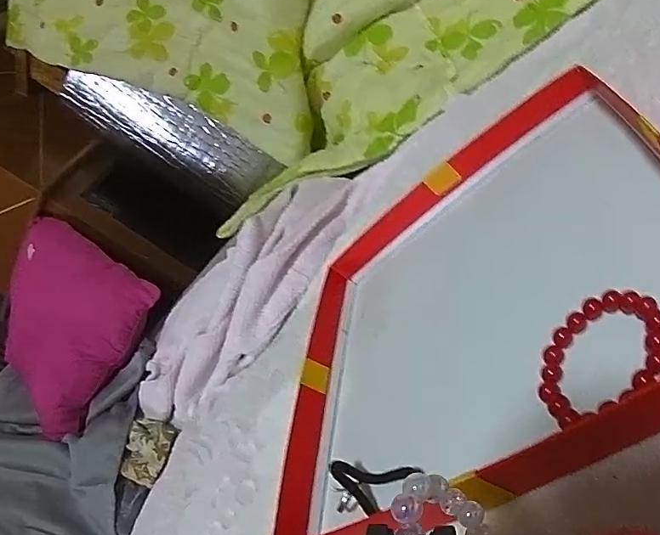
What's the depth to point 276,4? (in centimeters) Around 80 cm.
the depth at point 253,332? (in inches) Somewhere near 26 in.
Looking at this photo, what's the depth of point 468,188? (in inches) The camera is 15 in from point 468,188.
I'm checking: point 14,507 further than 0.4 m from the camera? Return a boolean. true
